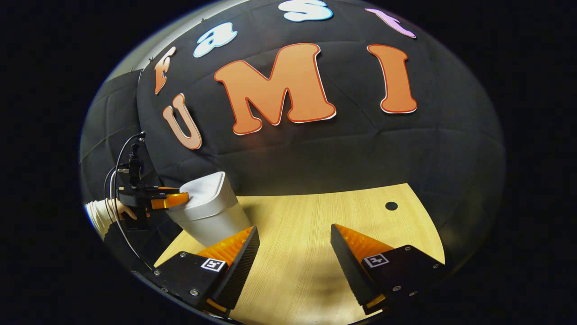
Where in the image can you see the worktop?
(306, 226)

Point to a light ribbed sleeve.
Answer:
[97, 214]

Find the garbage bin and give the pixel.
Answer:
(209, 214)

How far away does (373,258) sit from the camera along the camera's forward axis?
0.216 feet
